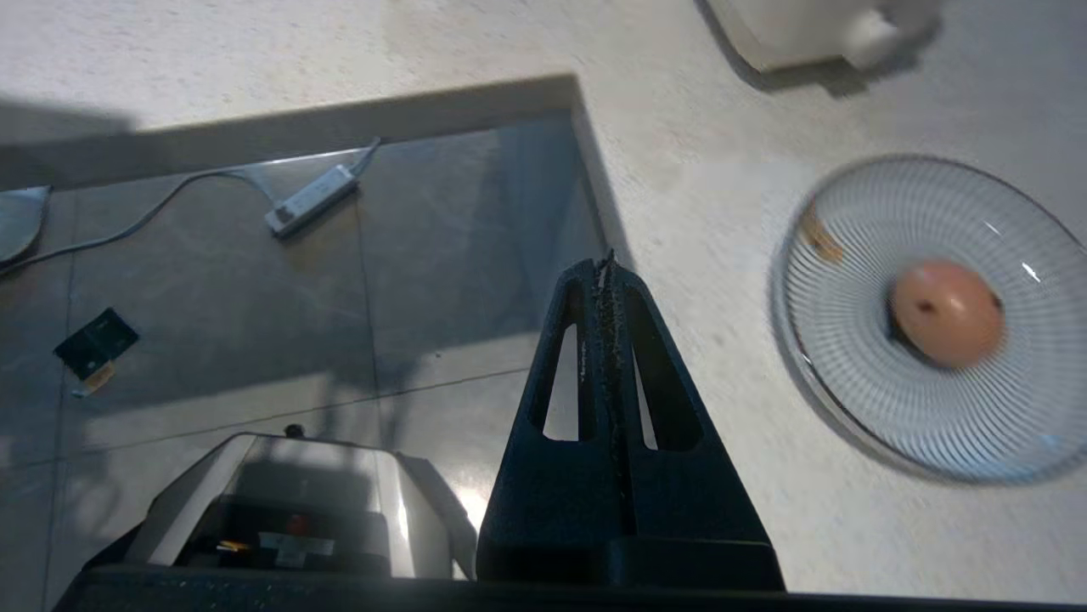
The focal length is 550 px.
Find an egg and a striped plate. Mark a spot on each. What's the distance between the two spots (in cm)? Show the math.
Egg: pixel (945, 312), depth ≈ 27.4 cm
Striped plate: pixel (858, 357), depth ≈ 29.9 cm
Difference in the image plane ≈ 3.9 cm
Depth difference = 29.9 − 27.4 = 2.5 cm
Distance = √(difference in the image plane² + depth difference²) = √(3.9² + 2.5²) = 4.6 cm
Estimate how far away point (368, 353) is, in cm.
116.4
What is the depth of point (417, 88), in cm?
35.4
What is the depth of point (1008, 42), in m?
0.401
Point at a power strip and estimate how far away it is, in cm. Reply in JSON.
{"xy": [310, 197], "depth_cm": 125.6}
